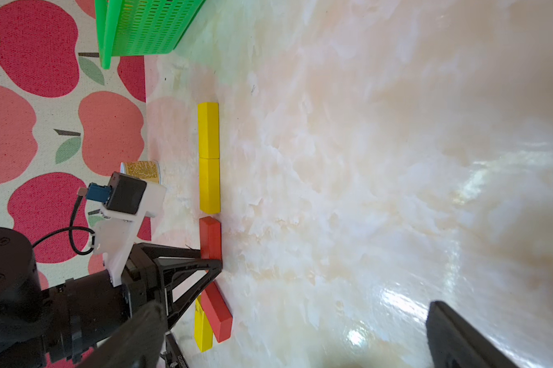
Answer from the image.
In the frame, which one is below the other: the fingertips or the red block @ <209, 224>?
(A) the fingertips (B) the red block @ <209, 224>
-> (A) the fingertips
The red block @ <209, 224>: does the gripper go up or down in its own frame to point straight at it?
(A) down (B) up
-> (A) down
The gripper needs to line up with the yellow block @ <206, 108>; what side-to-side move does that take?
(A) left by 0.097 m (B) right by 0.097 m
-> (A) left by 0.097 m
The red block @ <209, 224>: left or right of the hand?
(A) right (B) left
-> (B) left
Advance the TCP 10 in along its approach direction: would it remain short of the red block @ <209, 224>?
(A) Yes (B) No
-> (B) No
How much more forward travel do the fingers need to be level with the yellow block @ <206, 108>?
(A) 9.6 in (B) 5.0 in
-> (A) 9.6 in
